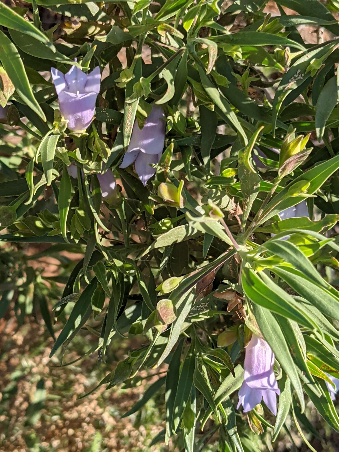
Question: What is the longest dimension of the narrow green leaf at (279, 347)? Give it in cm. Round it.
Answer: 4

Question: Teleop here, how wide is the flower tube at (146, 145) so I can set the jaws? Give it in cm. Round it.
Answer: 1

Question: how long the flower tube at (146, 145) in real life
Give it in cm. Round it.
Answer: 3

